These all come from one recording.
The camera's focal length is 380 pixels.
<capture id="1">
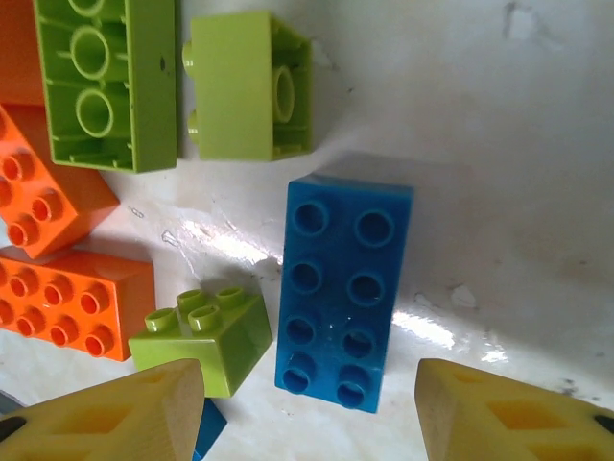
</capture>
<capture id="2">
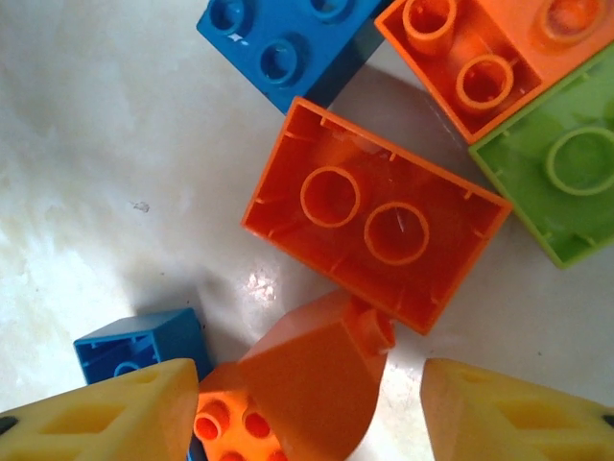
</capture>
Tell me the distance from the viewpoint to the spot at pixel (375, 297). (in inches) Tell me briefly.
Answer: It's about 3.2 inches away.
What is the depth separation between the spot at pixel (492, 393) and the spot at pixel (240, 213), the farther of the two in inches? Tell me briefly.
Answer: Roughly 1.6 inches.
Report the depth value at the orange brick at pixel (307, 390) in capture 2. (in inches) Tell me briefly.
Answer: 3.1 inches from the camera.
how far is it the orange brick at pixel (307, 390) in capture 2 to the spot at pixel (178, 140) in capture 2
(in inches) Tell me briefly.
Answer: Estimated: 3.2 inches.
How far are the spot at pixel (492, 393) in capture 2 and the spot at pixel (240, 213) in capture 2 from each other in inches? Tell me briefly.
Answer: Somewhere around 3.1 inches.
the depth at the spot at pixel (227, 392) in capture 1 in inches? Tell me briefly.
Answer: I'd say 4.2 inches.
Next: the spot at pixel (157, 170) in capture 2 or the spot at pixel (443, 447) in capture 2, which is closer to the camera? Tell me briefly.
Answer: The spot at pixel (443, 447) in capture 2 is in front.
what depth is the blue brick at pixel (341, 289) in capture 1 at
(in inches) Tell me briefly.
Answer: It's about 4.0 inches away.
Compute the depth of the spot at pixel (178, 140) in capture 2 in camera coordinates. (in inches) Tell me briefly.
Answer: That's 4.5 inches.
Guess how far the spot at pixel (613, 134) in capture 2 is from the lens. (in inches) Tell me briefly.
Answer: Estimated at 2.8 inches.
